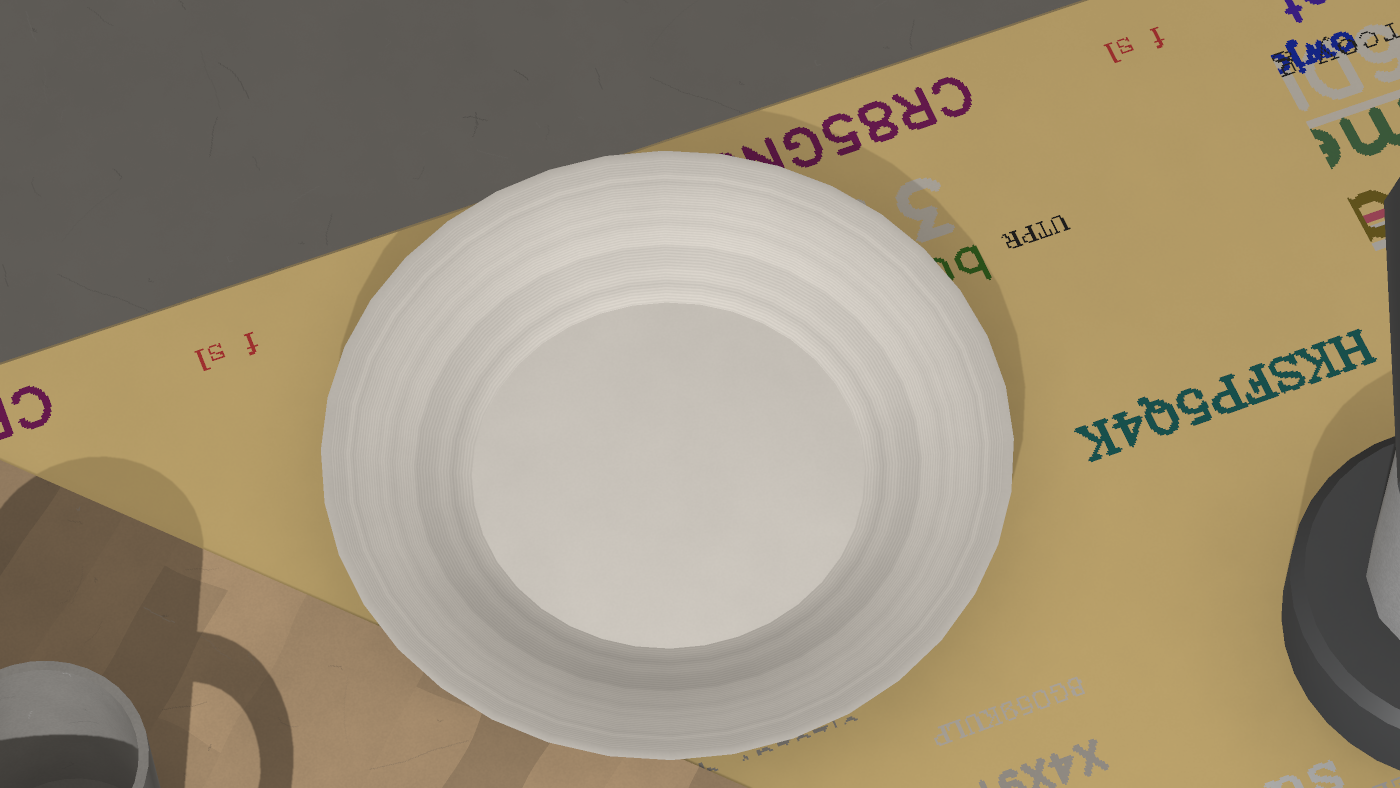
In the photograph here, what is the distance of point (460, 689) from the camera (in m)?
1.44

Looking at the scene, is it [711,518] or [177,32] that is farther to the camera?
[177,32]

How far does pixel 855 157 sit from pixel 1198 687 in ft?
0.73

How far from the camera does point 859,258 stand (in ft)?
5.00

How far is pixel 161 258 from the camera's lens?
2.54 metres

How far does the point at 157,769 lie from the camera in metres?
1.46

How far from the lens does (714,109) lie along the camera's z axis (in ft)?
8.46

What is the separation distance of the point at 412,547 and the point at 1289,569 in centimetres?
27.5

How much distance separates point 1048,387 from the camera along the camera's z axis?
152.0cm

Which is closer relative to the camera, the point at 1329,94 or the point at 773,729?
the point at 773,729

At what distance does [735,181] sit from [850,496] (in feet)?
0.38

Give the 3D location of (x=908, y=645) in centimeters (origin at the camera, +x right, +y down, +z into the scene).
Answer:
(6.5, 7.8, 145.2)

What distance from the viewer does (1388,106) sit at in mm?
1571

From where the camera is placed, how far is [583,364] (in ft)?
4.99

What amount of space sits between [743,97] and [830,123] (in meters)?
1.02

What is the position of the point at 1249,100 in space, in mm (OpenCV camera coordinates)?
(184, -98, 1573)

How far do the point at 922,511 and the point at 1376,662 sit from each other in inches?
6.01

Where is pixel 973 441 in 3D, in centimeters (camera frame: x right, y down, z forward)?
(8.7, 1.5, 148.9)

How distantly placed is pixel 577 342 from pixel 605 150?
104.9 cm

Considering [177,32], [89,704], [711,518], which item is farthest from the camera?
[177,32]

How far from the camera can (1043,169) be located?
156.0cm

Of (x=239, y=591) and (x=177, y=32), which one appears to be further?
(x=177, y=32)

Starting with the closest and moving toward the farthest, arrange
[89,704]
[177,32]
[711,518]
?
1. [89,704]
2. [711,518]
3. [177,32]
